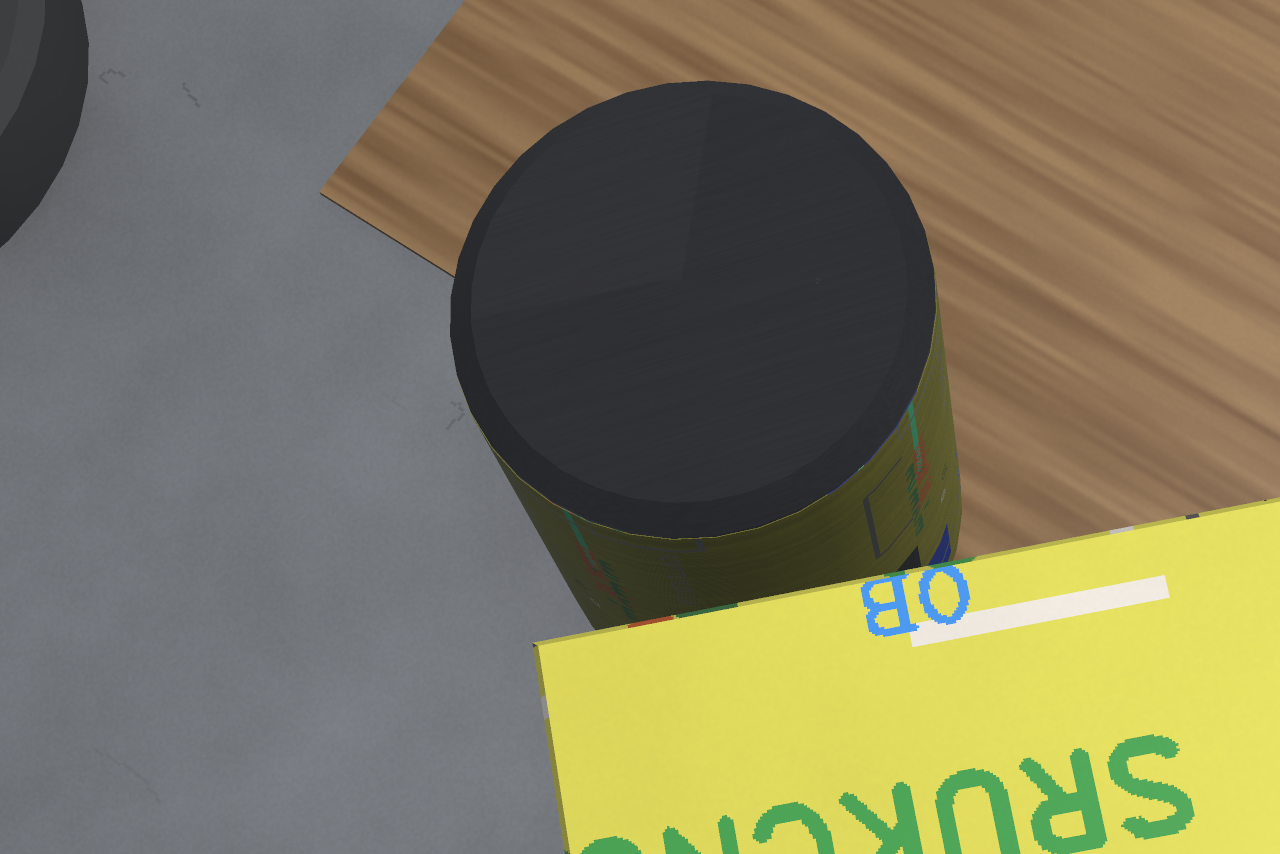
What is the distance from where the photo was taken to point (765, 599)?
15.54 inches

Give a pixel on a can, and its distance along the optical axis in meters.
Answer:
(709, 353), 0.455 meters

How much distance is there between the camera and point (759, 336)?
0.454 m

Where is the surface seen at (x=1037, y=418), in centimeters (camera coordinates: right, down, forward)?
(7.3, -0.2, 56.0)

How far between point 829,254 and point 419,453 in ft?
0.463

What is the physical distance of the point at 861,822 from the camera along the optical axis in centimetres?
38.3

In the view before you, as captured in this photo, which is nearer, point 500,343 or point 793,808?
point 793,808

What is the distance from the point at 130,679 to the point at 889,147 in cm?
17.4

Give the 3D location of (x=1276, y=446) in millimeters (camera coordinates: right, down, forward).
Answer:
(115, 4, 552)

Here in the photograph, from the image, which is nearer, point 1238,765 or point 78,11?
point 1238,765

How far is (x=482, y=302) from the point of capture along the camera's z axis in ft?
1.517

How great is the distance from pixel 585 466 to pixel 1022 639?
8.7 cm

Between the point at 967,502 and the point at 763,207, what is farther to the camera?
the point at 967,502

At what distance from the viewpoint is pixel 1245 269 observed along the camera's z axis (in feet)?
1.850

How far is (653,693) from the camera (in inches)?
15.45

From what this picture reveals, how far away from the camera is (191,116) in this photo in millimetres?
606

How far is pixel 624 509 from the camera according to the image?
45.0 centimetres

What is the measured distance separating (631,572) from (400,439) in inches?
4.48
